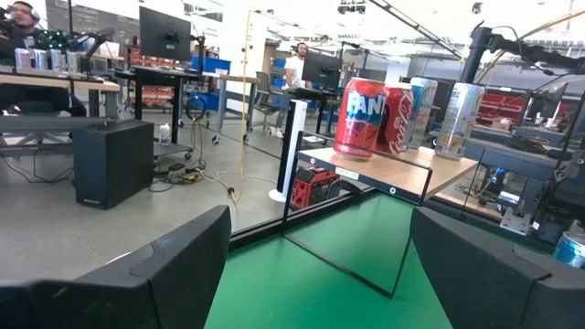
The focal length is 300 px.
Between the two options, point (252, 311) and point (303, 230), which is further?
point (303, 230)

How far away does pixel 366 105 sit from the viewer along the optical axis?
43.5cm

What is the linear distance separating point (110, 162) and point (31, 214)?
54.0cm

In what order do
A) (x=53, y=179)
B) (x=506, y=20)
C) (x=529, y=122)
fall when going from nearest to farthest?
(x=53, y=179), (x=529, y=122), (x=506, y=20)

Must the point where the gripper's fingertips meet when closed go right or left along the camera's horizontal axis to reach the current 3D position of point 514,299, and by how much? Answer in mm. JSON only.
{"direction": "right", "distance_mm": 37}

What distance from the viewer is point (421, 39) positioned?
3.984m

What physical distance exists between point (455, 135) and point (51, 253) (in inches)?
74.66

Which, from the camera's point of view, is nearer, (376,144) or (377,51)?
(376,144)

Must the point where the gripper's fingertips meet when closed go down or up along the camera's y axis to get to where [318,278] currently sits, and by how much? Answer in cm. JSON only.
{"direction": "down", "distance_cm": 13.2}

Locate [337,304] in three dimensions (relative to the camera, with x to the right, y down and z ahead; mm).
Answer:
(52, 167, 359)

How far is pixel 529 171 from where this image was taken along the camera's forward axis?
2.787 ft

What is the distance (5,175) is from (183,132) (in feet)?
5.848

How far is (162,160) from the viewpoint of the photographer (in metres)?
3.024

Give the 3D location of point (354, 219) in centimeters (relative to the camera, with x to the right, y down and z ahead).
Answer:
(11.9, 10.6, 59.9)

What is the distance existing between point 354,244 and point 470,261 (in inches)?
17.57

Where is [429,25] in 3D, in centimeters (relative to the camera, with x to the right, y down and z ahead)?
(177.7, -189.0, 389.4)

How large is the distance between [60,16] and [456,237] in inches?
159.20

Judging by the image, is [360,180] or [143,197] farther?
[143,197]

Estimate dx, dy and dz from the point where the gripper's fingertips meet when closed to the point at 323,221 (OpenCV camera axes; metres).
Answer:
(0.044, 0.085, 0.463)

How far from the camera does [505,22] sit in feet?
11.252

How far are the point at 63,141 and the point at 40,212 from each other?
3.601 feet

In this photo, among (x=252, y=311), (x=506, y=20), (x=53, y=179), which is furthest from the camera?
(x=506, y=20)

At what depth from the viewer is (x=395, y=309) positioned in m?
0.365

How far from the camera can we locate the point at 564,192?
1.805ft

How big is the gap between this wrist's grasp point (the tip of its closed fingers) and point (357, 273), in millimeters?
352

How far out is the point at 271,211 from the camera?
2269 millimetres

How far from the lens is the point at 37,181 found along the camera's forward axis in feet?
7.339
